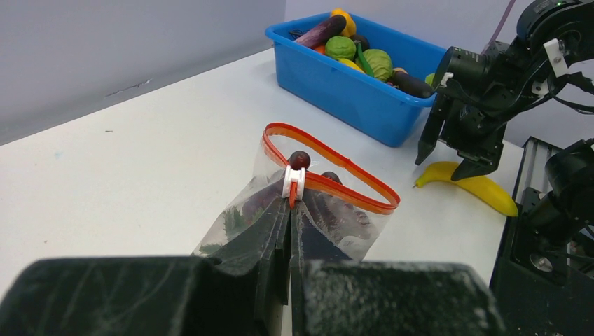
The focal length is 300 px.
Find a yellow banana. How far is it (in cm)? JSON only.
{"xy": [479, 185], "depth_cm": 51.7}
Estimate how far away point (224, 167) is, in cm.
50.2
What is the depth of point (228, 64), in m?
0.776
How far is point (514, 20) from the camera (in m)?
0.599
